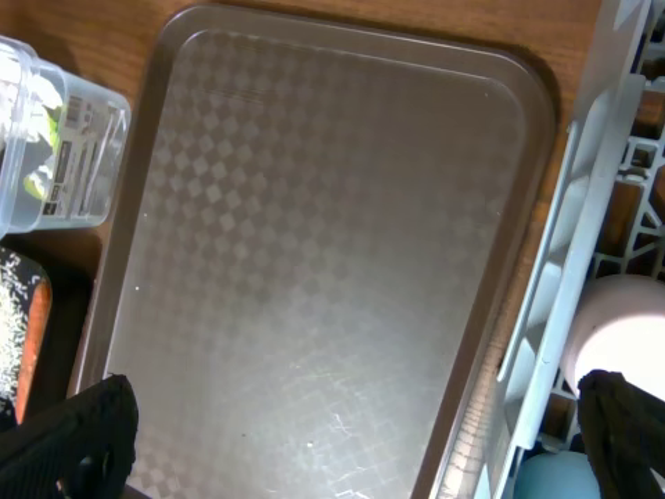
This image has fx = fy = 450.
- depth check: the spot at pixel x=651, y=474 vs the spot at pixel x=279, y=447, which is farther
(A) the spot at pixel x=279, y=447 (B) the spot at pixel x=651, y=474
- A
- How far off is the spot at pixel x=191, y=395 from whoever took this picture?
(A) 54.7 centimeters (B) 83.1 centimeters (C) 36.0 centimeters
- C
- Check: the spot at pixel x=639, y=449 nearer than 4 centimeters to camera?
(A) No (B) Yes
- A
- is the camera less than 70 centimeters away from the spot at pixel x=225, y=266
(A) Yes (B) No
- A
